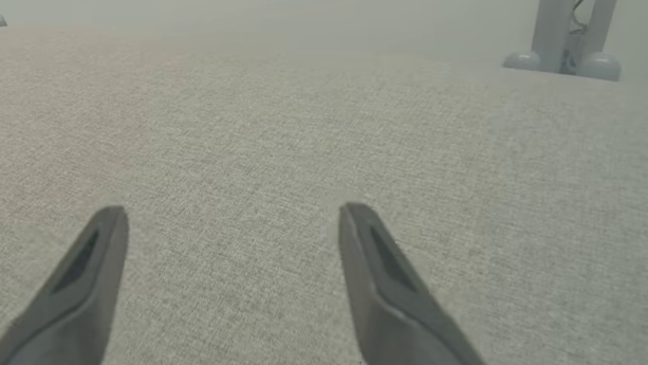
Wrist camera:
What is the range offset of the point at (408, 188) behind the point at (544, 352)?
[a] 6 cm
[b] 10 cm
a
From the camera's point of view, is the point at (90, 362) or the point at (43, 232) farther away?
[a] the point at (43, 232)
[b] the point at (90, 362)
a
The point at (242, 30) or the point at (103, 76): which one is farther away from the camera?
[a] the point at (242, 30)
[b] the point at (103, 76)
a
How far does the point at (608, 158) lie from the point of view of this shot?
[a] 56 cm
[b] 27 cm
b
